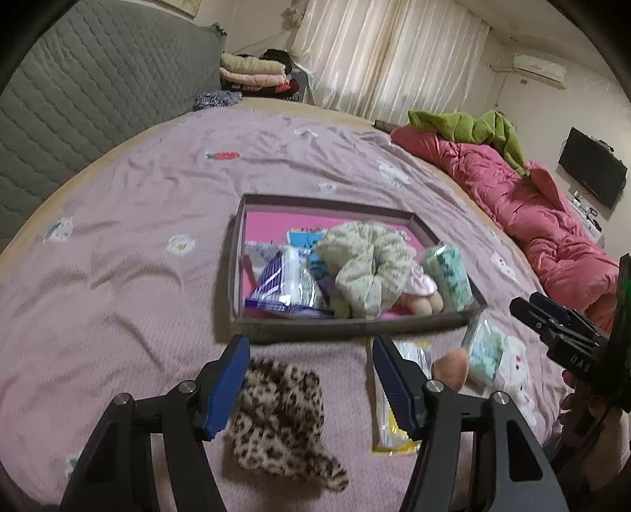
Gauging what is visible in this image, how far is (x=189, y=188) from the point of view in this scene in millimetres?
344

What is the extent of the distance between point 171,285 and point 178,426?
20.4 centimetres

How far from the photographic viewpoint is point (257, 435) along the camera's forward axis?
0.409ft

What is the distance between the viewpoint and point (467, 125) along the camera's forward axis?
2.590 ft

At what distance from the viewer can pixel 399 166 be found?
670 mm

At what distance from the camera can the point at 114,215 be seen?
0.252 meters

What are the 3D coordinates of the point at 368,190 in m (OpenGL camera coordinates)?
(0.113, 0.177, -0.469)

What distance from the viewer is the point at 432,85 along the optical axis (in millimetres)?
1969

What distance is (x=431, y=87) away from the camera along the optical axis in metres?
1.993

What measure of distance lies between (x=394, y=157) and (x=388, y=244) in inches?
23.95

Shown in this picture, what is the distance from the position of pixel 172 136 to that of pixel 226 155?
214mm

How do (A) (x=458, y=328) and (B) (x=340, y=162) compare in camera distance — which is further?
(B) (x=340, y=162)

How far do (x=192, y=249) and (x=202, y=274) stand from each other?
1.59 inches

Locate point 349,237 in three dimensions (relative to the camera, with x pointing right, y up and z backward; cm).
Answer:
(3.3, 3.4, -21.4)

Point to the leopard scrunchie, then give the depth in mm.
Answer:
[278, 422], 139 mm

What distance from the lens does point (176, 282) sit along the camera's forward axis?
227mm

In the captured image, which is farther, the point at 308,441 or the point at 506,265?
the point at 506,265

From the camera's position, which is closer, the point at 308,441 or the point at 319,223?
the point at 308,441
